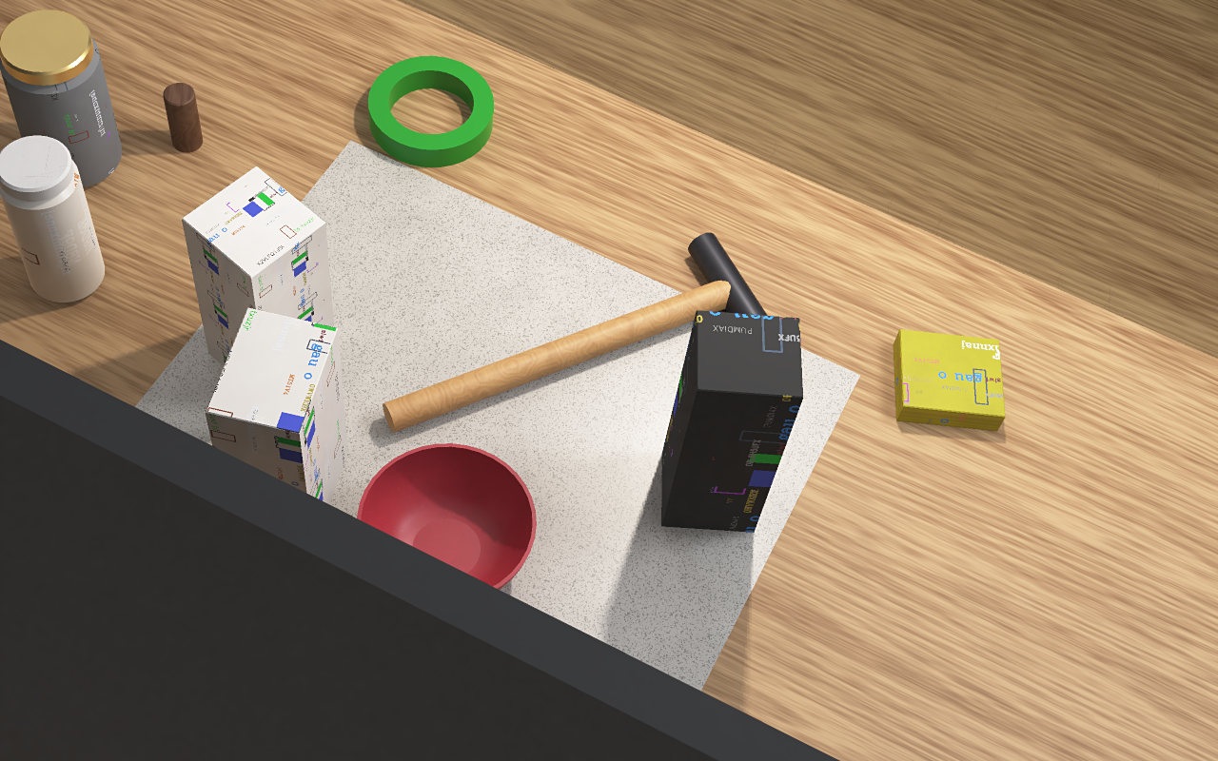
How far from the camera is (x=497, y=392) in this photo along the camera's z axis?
1.314 m

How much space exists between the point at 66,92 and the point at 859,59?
143.2 centimetres

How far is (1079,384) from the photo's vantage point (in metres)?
1.388

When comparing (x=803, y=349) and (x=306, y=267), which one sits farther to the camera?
(x=803, y=349)

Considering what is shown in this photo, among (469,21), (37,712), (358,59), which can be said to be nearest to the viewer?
(37,712)

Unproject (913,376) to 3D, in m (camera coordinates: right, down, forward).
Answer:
(0.251, -0.004, 1.347)

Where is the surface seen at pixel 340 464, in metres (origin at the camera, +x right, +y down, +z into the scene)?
(-0.208, 0.065, 1.263)

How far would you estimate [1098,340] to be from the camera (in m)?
1.415

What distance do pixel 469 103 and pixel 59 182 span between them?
40.2cm

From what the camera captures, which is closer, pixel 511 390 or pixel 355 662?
pixel 355 662

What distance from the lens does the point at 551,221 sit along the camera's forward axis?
142.9 centimetres

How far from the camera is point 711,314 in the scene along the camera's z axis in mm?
1143

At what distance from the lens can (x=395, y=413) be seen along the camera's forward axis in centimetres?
128.0

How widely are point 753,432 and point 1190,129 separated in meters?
1.553

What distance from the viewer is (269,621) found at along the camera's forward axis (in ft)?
2.169

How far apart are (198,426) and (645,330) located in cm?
36.8

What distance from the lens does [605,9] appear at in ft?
8.066
